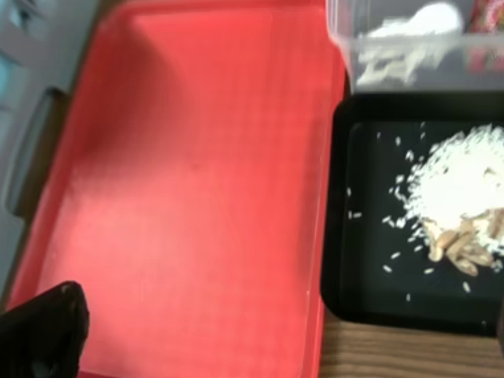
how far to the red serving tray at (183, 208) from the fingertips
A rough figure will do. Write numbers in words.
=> three hundred thirty-five millimetres
